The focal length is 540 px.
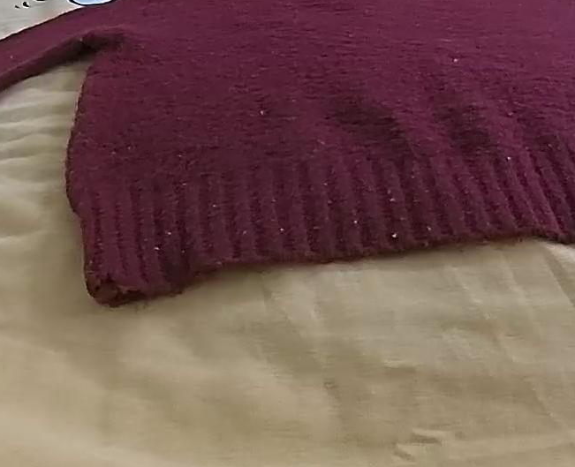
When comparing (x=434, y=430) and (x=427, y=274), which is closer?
(x=434, y=430)

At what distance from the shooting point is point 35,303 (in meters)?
0.26

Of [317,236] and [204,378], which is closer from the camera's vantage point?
[204,378]

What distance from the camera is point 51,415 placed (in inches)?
8.28

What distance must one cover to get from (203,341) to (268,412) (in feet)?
0.15

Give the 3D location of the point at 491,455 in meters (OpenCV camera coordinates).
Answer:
(0.081, 0.086, 0.190)

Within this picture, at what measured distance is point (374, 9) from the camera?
0.46 metres

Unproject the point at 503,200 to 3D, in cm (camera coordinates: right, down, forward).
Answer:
(11.3, -2.0, 27.0)

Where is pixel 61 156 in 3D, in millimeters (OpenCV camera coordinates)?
(-151, -56, 341)

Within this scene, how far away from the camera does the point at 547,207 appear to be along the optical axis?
10.44 inches

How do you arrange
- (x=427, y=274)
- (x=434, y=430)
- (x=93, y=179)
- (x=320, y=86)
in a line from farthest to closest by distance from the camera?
(x=320, y=86)
(x=93, y=179)
(x=427, y=274)
(x=434, y=430)

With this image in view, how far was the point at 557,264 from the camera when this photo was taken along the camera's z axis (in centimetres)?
24.5

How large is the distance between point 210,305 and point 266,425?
67 millimetres

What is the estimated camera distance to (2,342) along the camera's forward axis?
239 millimetres

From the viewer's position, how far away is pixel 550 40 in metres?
0.42

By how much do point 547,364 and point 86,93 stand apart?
343 millimetres

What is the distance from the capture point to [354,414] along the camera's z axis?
0.21 m

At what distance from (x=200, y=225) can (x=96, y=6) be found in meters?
0.40

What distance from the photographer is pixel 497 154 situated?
29.7 cm

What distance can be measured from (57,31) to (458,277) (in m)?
0.46

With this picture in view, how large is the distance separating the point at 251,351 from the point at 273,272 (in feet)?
0.14

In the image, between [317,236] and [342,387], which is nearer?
[342,387]

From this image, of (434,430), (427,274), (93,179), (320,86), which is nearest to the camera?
(434,430)
